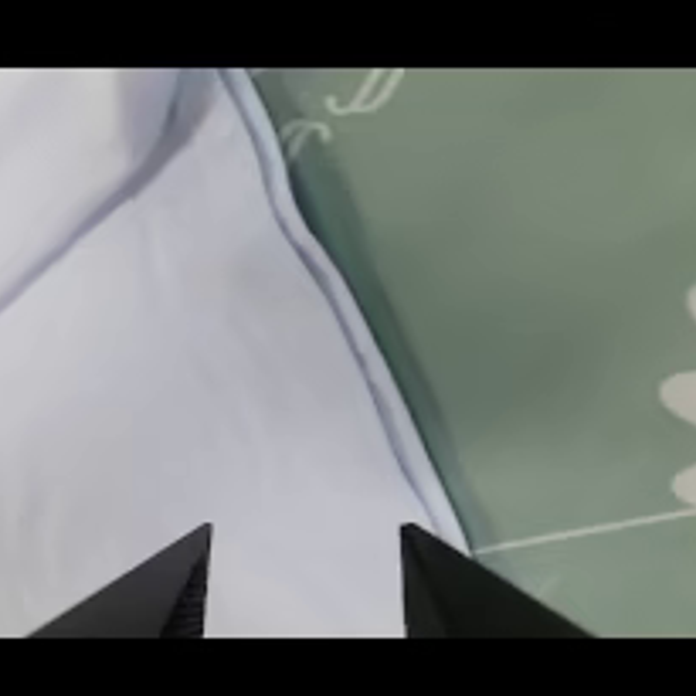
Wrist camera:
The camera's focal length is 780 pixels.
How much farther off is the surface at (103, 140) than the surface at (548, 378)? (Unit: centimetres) 6.1
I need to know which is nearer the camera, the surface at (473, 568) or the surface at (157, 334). surface at (473, 568)
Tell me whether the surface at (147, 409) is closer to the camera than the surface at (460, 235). no
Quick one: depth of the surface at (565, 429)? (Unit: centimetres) 19.4
